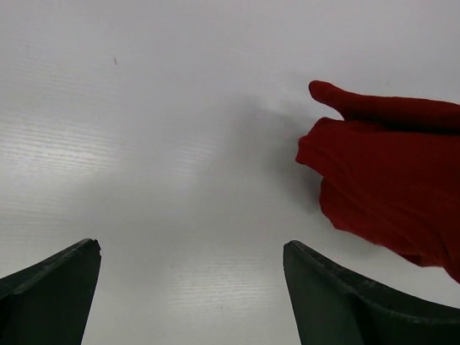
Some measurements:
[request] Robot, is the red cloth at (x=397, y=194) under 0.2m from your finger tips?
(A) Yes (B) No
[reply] (A) Yes
